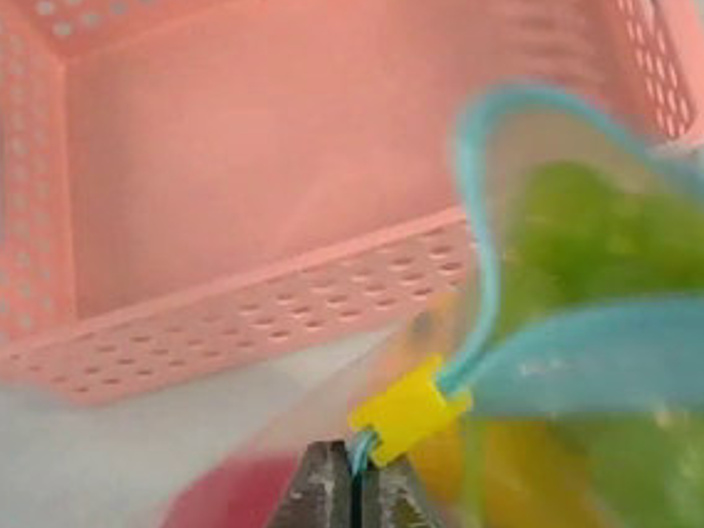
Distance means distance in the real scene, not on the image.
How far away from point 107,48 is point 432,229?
0.254m

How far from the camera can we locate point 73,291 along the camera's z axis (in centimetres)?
49.4

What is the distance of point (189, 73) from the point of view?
1.730 feet

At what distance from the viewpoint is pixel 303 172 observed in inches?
19.00

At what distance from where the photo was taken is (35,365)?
1.365 feet

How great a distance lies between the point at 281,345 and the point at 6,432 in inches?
5.34

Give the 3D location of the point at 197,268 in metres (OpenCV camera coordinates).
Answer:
(-0.069, 0.003, 0.478)

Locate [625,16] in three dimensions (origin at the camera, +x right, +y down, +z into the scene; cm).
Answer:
(10.9, -9.8, 42.7)

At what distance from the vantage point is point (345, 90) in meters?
0.495

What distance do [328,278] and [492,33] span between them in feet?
0.520

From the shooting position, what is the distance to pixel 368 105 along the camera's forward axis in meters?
0.487

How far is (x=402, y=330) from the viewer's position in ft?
1.434

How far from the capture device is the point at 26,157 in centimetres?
49.0

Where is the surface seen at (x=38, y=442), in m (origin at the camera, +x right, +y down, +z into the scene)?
(-0.138, 0.079, 0.467)

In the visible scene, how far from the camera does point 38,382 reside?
16.97 inches

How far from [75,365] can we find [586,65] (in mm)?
247
